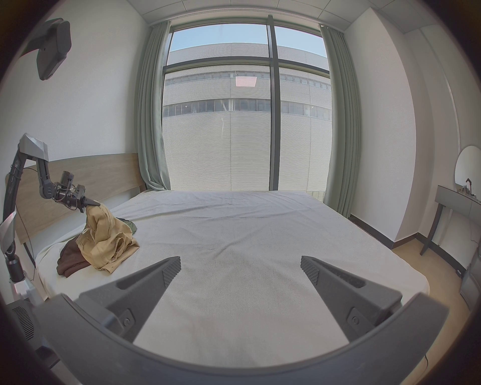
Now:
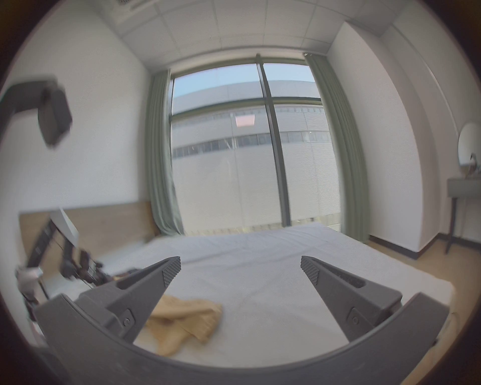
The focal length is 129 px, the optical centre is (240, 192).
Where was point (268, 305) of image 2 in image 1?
[246, 258]
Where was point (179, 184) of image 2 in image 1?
[169, 139]
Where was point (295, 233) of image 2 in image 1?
[281, 197]
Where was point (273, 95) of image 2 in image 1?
[280, 57]
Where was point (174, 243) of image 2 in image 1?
[159, 196]
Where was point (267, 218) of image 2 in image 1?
[255, 184]
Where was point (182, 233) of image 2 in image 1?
[168, 188]
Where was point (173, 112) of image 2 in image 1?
[168, 63]
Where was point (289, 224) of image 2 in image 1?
[275, 192]
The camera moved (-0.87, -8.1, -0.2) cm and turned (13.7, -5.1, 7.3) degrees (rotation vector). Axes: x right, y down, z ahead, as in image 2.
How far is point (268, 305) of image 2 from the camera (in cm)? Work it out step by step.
Same point in image 1: (246, 258)
Lens distortion: too large to triangulate
Estimated depth ≈ 40.3 cm
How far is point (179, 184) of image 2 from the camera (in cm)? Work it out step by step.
Same point in image 1: (169, 139)
Lens distortion: too large to triangulate
Estimated depth ≈ 161.4 cm
